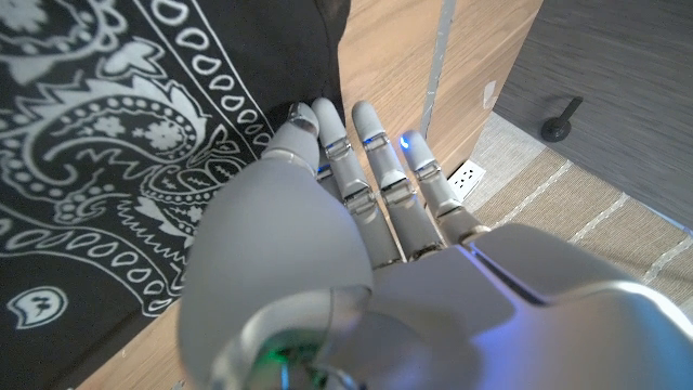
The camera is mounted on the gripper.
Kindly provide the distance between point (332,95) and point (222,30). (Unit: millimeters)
58 millimeters
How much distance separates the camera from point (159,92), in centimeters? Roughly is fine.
9 centimeters
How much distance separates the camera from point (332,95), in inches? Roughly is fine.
5 inches
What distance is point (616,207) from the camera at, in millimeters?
512 millimeters
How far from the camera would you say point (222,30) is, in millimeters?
89 millimeters
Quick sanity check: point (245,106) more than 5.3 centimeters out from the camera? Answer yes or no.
yes
